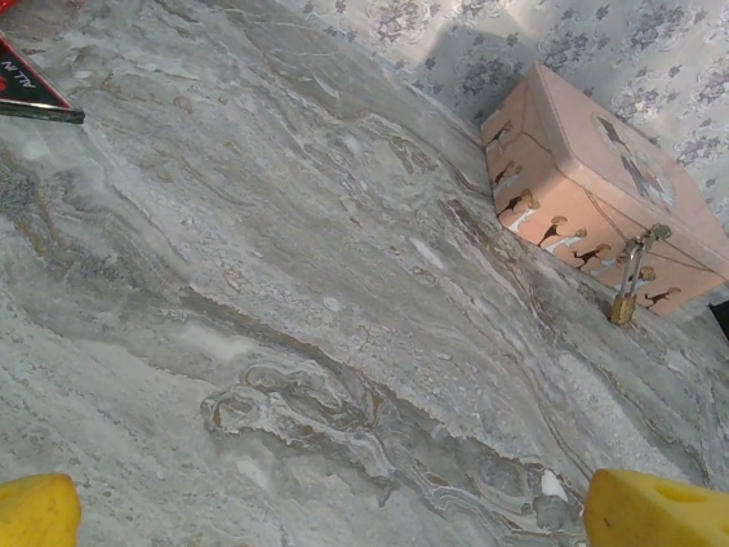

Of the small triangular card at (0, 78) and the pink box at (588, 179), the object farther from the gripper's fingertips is the pink box.
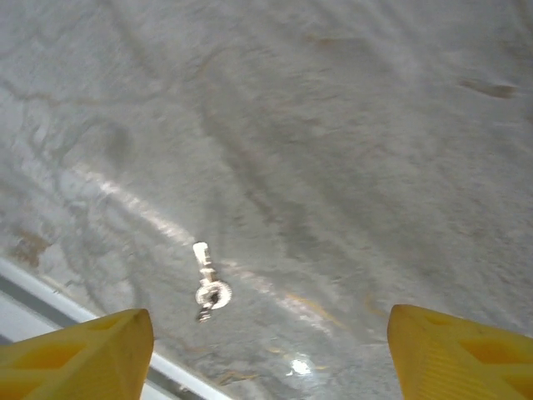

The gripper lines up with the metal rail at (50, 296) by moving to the left.
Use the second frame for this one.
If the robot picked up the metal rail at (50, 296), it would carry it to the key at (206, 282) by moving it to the right in the frame.
